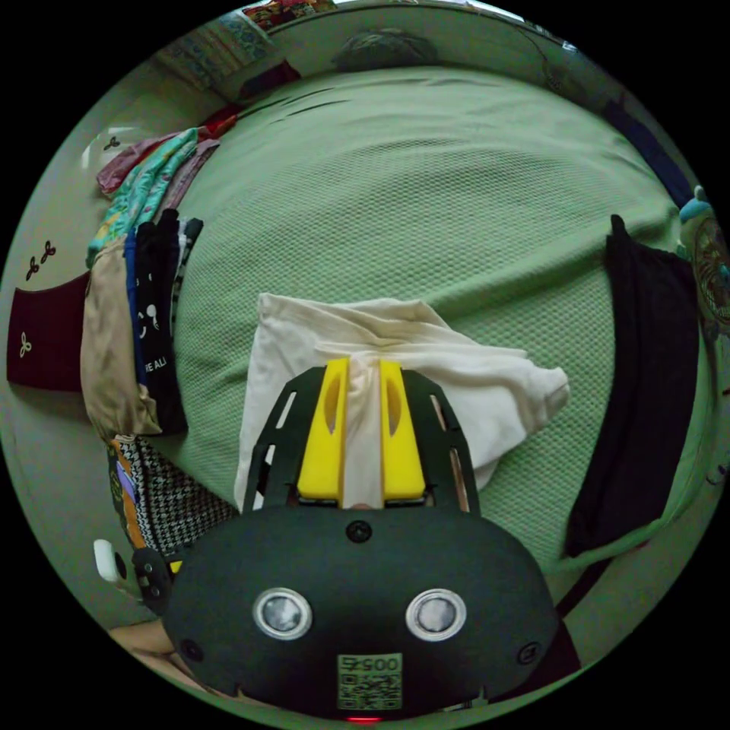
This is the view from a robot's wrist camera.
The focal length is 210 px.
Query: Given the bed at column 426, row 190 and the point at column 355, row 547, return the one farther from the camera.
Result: bed at column 426, row 190
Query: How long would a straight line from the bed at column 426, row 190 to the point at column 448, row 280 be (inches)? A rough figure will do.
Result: 5
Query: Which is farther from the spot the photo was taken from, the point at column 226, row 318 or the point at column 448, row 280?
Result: point at column 226, row 318
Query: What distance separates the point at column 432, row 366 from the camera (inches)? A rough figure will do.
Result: 6
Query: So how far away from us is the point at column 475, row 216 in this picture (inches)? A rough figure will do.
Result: 7
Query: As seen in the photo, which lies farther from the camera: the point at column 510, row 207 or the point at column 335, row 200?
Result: point at column 335, row 200
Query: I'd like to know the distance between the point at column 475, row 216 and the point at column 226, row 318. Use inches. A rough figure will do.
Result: 13
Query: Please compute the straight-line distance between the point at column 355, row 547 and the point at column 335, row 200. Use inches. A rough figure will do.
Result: 12
